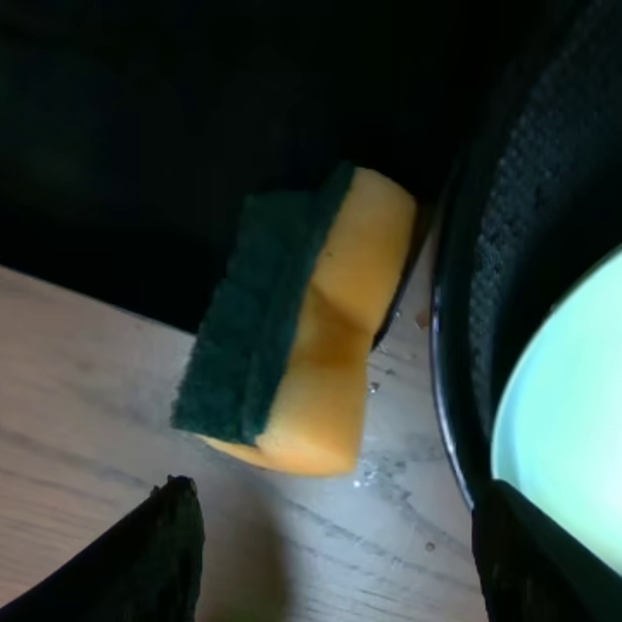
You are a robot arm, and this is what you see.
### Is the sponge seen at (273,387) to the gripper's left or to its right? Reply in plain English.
It's left for the sponge seen at (273,387).

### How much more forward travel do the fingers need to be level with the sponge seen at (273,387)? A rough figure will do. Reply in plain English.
About 5 centimeters along the axis.

